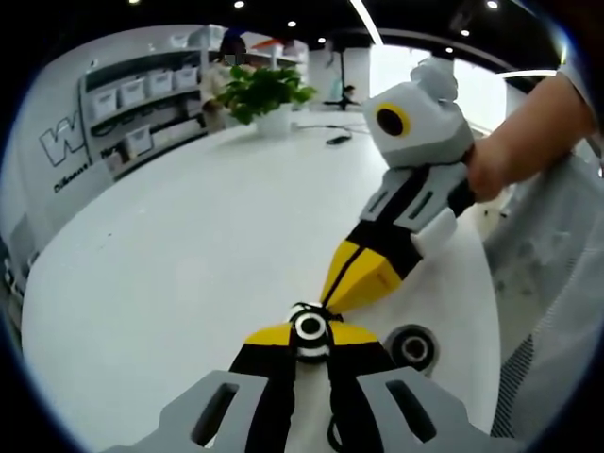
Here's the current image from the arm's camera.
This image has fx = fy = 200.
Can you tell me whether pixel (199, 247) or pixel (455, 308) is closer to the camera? Of pixel (455, 308) and pixel (199, 247), the one nearer the lens is pixel (455, 308).
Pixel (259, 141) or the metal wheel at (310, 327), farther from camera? Given pixel (259, 141) and the metal wheel at (310, 327), the farther one from the lens is pixel (259, 141).
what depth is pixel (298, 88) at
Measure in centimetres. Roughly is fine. In this image, the depth of pixel (298, 88) is roughly 59 cm.
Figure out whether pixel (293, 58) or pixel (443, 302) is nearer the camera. From the camera's viewpoint, the closer of pixel (443, 302) and pixel (293, 58) is pixel (443, 302).
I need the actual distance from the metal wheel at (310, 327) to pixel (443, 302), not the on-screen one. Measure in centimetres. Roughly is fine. A string stretched from the metal wheel at (310, 327) to pixel (443, 302) would measure 12 cm.
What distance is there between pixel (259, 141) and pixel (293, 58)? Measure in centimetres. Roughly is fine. Pixel (259, 141) and pixel (293, 58) are 388 cm apart.
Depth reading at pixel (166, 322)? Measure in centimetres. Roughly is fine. The distance between the lens and pixel (166, 322) is 14 cm.
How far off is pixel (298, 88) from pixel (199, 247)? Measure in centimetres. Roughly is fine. The distance separating pixel (199, 247) and pixel (298, 88) is roughly 66 cm.
